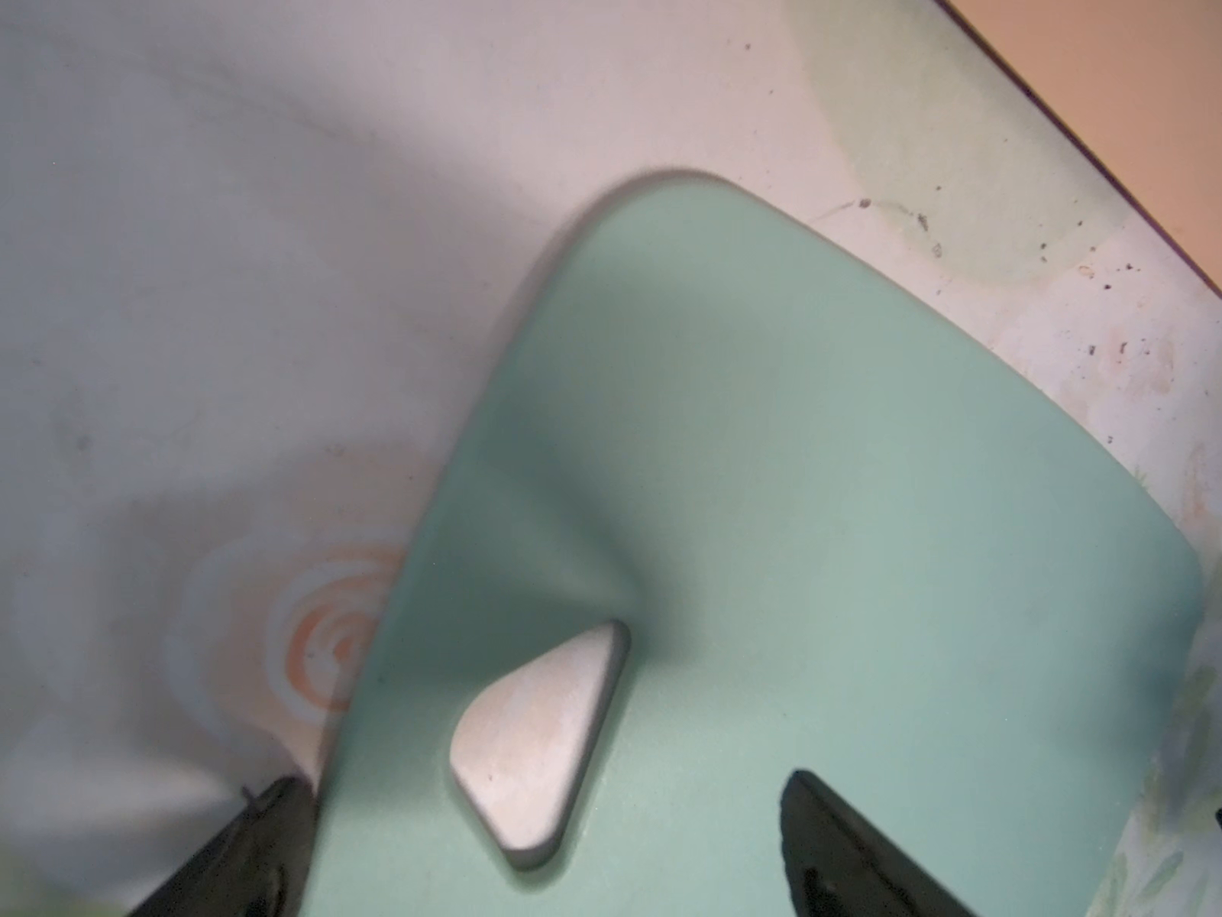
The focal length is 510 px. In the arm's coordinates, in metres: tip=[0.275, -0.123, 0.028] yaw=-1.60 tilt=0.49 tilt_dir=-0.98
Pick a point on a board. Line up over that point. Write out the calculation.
Board: at (819, 515)
Going straight down, the gripper lands at: (521, 706)
Offset right in the picture ≈ 0.077 m
Offset up in the picture ≈ 0.033 m
Picture right, in the arm's axes = (cos(yaw), sin(yaw)) = (cos(-1.60), sin(-1.60)) = (-0.029, -1.000)
Picture up, in the arm's axes = (-sin(yaw), cos(yaw)) = (1.000, -0.029)
Move = offset right × picture right + offset up × picture up = 0.077 × (-0.029, -1.000) + 0.033 × (1.000, -0.029) = (0.031, -0.078) m
New position = tip + move = (0.275, -0.123) + (0.031, -0.078) = (0.306, -0.201) m
Length of the move = √(0.031² + (-0.078)²) = 0.084 m
Lined up before the move (within 0.02 m)? 0.084 ≥ 0.02, so no
